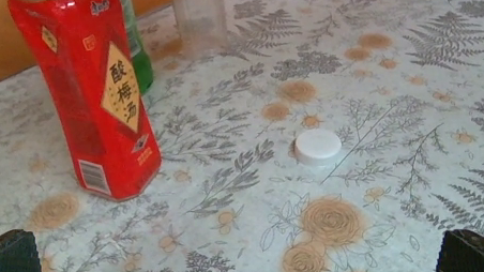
**Question:** If the round white cap @ (318, 146) were slid straight toward the red bottle @ (65, 9), would it move right or left across the image? Answer in JSON.
**Answer:** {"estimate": "left"}

**Question:** With two side-by-side cameras at this spot, which would have the smaller pixel offset between views: the round white cap @ (318, 146) or the red bottle @ (65, 9)? Answer in JSON.
**Answer:** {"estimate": "the round white cap"}

**Question:** Once the image is turned upside down by a half-turn rotation, is the round white cap @ (318, 146) on the right or left of the red bottle @ (65, 9)? Answer in JSON.
**Answer:** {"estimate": "left"}

